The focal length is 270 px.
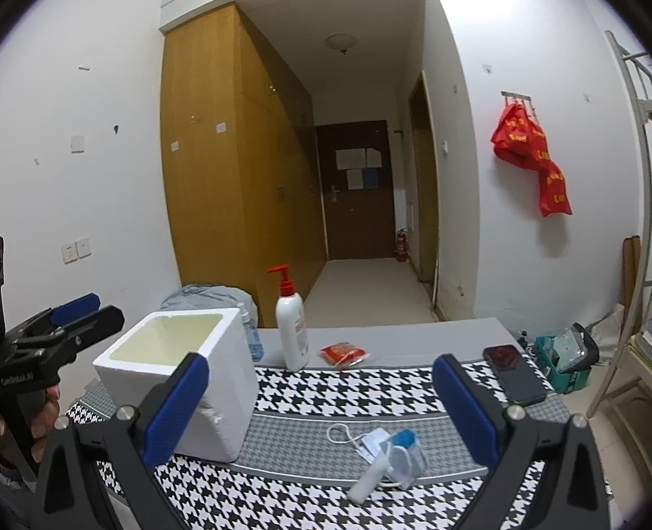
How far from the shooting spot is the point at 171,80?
1.282 metres

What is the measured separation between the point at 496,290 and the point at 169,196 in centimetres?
207.6

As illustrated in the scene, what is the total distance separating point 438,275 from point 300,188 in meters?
1.641

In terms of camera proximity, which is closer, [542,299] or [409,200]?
[542,299]

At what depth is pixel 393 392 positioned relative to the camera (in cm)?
39.7

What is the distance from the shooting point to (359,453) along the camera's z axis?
0.938ft

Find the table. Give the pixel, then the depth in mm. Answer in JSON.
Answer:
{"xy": [363, 396], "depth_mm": 397}

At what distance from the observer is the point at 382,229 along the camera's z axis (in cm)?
390.2

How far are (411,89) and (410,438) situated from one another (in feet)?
9.604

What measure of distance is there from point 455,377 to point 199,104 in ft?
5.966

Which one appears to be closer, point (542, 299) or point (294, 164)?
point (542, 299)

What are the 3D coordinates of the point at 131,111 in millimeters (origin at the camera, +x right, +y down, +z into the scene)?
(-1161, -951, 1106)

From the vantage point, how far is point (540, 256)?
45.55 inches

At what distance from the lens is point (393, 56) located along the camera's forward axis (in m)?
2.197

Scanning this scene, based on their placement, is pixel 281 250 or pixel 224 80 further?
pixel 281 250

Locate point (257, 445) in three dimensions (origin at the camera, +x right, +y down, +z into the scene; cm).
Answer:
(-9.6, 25.3, 30.9)

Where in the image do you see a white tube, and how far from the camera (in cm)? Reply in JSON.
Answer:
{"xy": [369, 477], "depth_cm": 23.9}

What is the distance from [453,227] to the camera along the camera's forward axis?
1.630 metres

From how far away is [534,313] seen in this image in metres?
1.247
